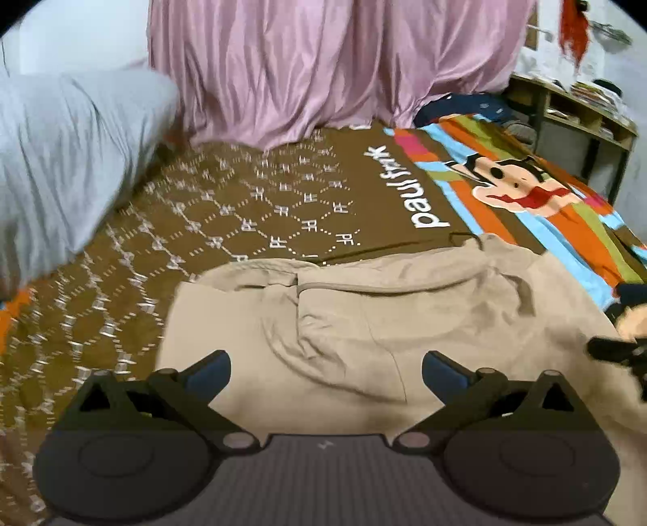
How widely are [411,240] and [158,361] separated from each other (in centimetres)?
40.7

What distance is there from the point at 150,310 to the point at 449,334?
0.37 metres

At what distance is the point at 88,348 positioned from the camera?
29.8 centimetres

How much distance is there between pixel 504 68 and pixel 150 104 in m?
1.45

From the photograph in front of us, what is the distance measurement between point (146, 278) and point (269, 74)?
779 mm

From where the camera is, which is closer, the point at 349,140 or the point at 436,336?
the point at 436,336

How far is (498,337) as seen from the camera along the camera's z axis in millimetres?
304

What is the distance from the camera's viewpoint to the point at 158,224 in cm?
51.0

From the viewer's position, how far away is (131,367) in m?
0.28

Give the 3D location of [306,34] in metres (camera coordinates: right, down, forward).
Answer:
(-0.066, -0.802, 0.733)

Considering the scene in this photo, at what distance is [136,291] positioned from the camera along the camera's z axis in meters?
0.38

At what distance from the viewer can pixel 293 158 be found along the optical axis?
0.72 metres

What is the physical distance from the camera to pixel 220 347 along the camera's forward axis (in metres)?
0.30

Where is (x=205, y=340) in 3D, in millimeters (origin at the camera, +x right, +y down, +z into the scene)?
(-135, 66, 310)

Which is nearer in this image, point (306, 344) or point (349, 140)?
point (306, 344)

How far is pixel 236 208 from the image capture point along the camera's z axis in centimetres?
54.4

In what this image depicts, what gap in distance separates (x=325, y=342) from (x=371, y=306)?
6.8cm

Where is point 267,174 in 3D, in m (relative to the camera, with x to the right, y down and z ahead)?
(-0.135, -0.245, 0.649)

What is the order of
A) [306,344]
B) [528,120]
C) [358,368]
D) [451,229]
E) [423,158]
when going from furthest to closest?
[528,120] > [423,158] > [451,229] > [306,344] > [358,368]

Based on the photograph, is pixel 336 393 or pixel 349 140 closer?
pixel 336 393

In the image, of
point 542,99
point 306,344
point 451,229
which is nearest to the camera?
point 306,344

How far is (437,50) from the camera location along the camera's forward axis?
3.071 ft

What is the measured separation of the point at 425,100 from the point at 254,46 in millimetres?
737
